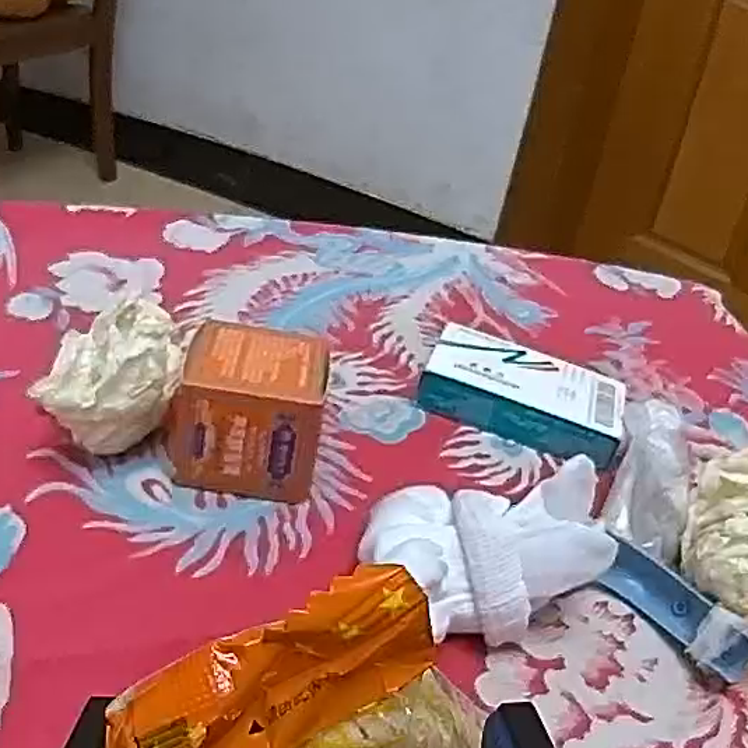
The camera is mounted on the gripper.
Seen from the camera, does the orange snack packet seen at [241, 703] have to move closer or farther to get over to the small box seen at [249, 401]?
farther

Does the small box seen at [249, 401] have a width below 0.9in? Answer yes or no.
No

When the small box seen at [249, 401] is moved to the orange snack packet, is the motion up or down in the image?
down

